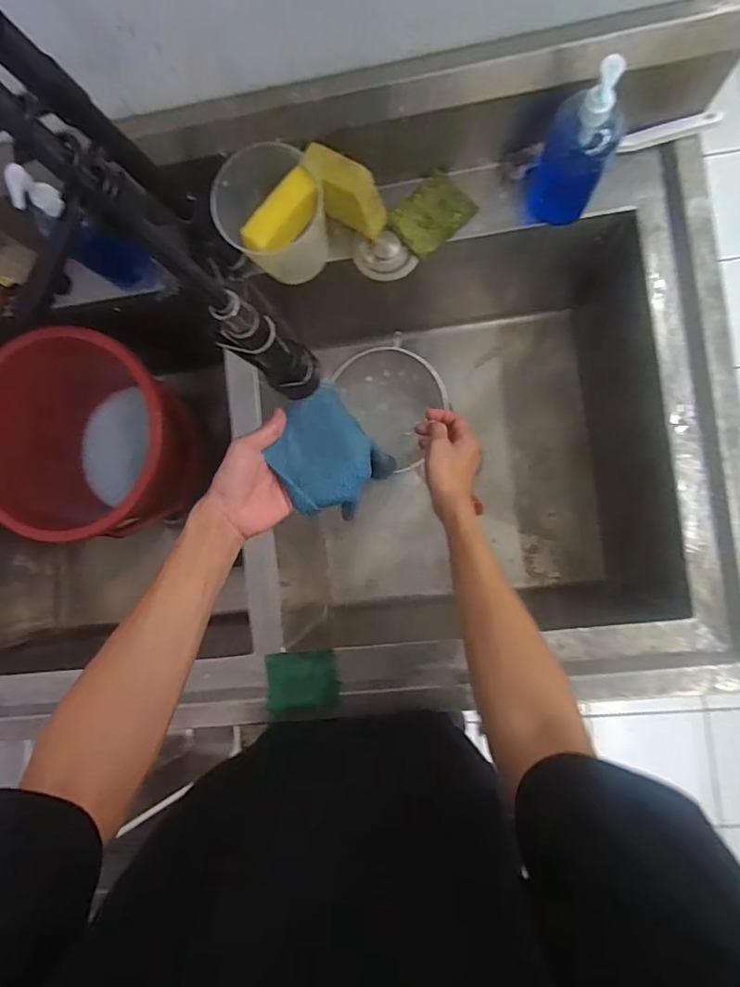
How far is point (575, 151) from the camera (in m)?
0.51
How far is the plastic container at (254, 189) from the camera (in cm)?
61.1
